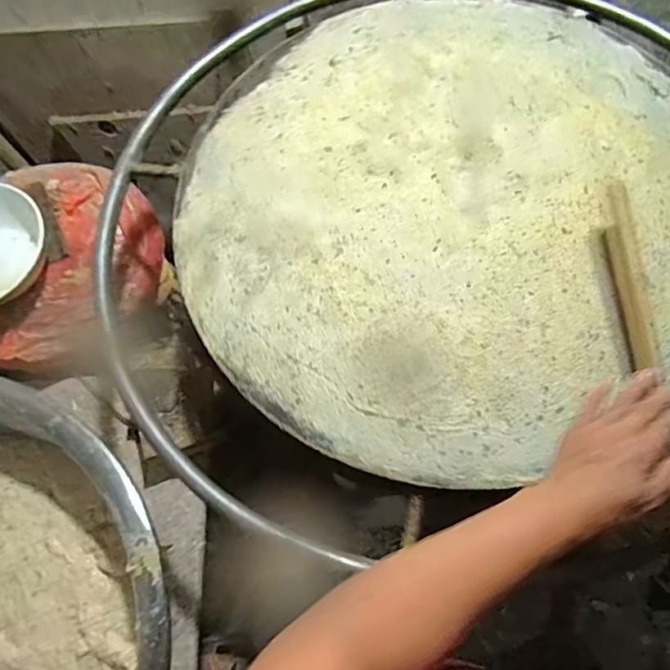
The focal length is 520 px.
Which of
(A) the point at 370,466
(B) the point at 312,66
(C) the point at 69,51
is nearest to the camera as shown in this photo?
(A) the point at 370,466

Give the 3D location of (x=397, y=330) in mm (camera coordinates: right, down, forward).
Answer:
(67, -3, 523)

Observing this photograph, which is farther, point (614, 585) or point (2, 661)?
point (614, 585)

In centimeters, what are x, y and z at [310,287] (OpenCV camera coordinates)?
(-2.0, -4.8, 55.7)

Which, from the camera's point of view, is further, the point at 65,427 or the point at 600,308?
the point at 65,427

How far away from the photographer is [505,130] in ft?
1.97

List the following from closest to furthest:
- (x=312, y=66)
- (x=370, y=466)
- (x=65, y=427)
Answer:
(x=370, y=466), (x=65, y=427), (x=312, y=66)

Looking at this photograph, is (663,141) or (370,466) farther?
(663,141)

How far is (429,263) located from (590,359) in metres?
0.19

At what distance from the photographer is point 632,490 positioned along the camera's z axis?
0.36 metres

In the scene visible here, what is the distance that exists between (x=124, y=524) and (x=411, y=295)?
0.36 metres

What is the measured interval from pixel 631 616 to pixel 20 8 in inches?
65.72

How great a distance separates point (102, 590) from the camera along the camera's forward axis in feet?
1.99

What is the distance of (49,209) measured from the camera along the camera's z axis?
2.720 ft

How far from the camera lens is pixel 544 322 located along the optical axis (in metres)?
0.50

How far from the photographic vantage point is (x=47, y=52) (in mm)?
1046

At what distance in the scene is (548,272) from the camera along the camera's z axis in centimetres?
52.2

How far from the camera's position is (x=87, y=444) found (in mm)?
567

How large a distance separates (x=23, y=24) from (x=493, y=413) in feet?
3.41

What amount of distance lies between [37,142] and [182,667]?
3.548 ft

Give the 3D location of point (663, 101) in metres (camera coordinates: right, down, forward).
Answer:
(0.410, -0.290, 0.600)

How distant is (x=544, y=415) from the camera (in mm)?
466

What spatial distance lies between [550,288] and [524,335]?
0.06 metres
